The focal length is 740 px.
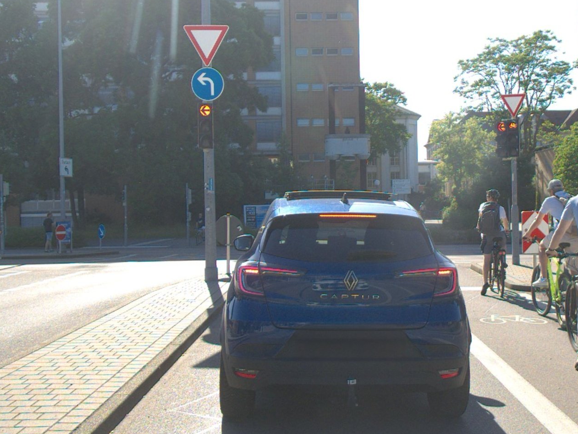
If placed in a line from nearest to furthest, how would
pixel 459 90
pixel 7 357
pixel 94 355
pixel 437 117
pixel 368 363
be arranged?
pixel 368 363
pixel 94 355
pixel 7 357
pixel 459 90
pixel 437 117

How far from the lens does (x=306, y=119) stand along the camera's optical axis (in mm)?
79504

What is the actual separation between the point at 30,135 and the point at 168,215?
1143 cm

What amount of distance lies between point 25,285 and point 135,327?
8.52 metres

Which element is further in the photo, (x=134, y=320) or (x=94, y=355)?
(x=134, y=320)

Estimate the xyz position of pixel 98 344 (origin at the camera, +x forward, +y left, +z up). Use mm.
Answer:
(7628, 1909, -1220)

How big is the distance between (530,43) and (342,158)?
1918 centimetres

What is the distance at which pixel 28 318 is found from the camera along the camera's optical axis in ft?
34.6

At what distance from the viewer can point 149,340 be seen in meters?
7.87

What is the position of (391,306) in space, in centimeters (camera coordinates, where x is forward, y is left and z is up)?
(484, -67, -56)

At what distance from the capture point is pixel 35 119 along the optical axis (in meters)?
50.4

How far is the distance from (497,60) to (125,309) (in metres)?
63.5

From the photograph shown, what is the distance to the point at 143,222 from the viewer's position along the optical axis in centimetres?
6369

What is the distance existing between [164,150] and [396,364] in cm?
4945

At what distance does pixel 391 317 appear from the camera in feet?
15.9

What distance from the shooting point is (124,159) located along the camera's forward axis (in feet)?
166

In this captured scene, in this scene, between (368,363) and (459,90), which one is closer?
(368,363)

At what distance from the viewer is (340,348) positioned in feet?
16.2

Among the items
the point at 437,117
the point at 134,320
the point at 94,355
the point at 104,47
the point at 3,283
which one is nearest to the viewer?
the point at 94,355

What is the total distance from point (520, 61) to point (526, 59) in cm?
112

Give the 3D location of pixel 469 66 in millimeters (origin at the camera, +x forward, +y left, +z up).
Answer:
(68242, -16933, 13464)

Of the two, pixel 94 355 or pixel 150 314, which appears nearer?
pixel 94 355

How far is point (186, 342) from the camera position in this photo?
7740mm
